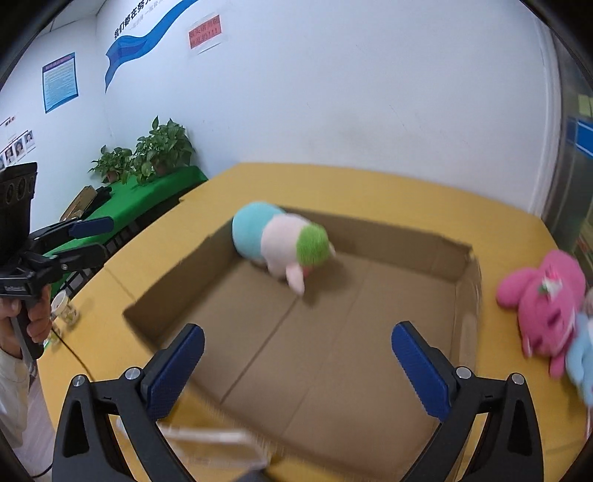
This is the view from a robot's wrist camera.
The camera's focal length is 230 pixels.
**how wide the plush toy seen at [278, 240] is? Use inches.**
4.1

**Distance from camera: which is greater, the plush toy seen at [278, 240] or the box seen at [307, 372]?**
plush toy

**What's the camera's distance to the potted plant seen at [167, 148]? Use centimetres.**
96.9

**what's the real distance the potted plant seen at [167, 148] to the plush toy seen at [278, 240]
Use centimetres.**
104.3

